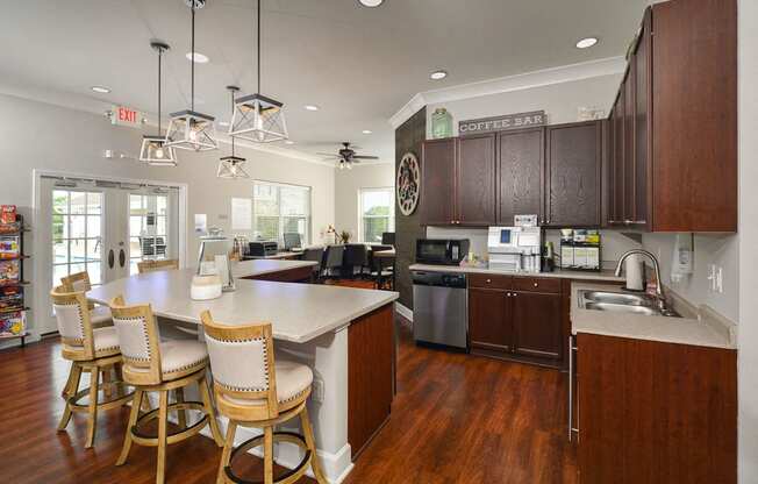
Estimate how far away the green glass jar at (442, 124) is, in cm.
427.0
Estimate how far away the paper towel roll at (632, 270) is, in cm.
287.5
